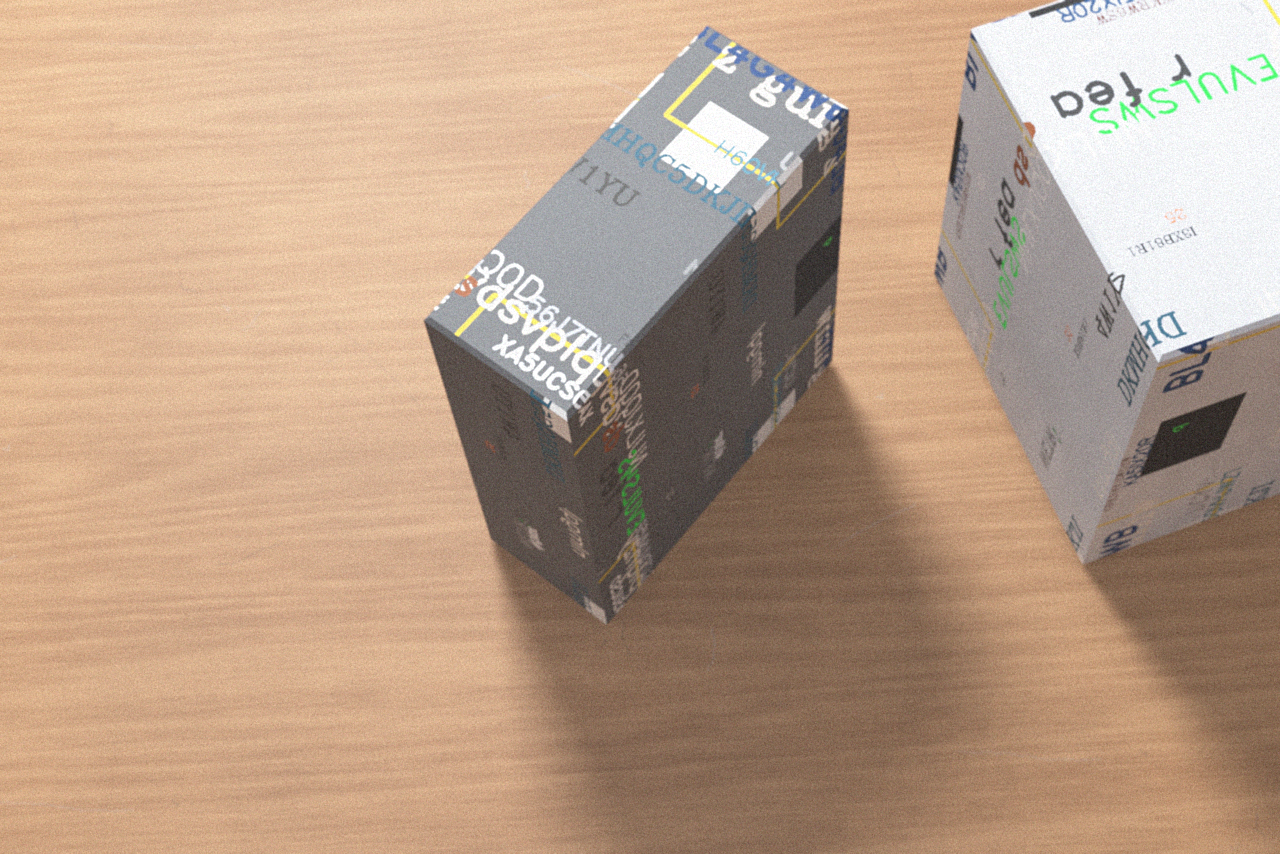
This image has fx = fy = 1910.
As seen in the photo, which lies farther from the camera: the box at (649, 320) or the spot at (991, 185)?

the spot at (991, 185)

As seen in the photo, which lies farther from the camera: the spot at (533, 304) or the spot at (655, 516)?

the spot at (655, 516)

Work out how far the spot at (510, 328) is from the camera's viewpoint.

289 millimeters

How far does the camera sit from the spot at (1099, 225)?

297 millimeters

